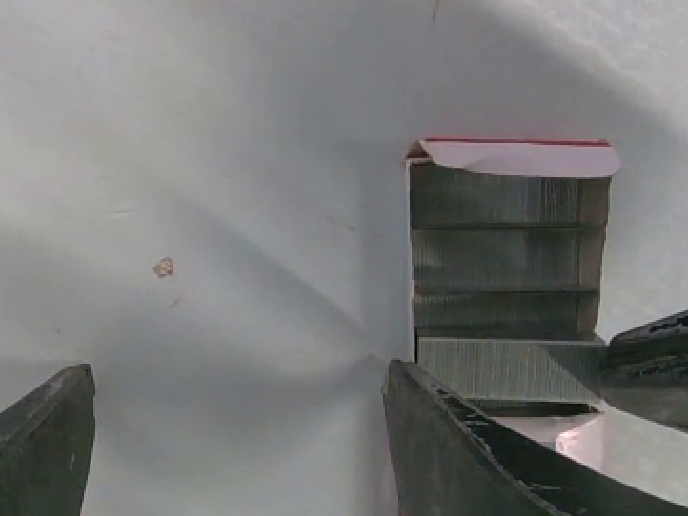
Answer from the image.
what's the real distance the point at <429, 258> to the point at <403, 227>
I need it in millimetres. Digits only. 9
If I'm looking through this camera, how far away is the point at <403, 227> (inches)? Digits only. 6.1
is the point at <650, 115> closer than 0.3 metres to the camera yep
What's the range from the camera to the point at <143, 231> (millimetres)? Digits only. 146
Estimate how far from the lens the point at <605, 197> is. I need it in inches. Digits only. 6.2
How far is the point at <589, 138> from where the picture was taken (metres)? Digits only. 0.161
